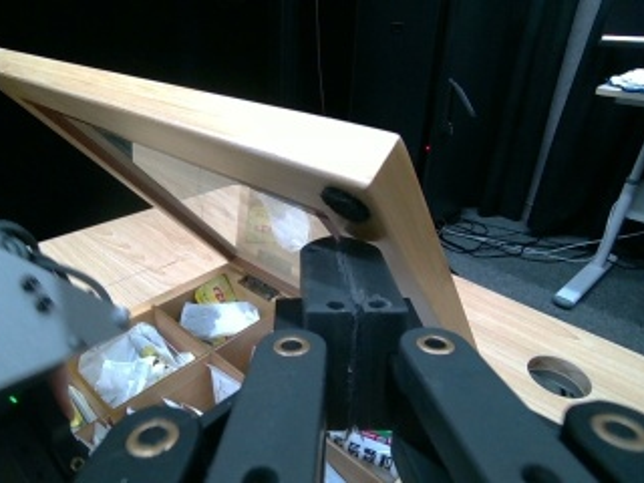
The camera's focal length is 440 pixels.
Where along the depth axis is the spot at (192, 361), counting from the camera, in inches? Maybe 10.7 in.
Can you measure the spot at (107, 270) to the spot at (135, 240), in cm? My estimate is 7.5 cm.
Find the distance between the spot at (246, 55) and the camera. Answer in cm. Close to 121.6 cm.
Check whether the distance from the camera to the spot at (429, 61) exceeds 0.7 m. Yes
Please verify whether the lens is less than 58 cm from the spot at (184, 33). No
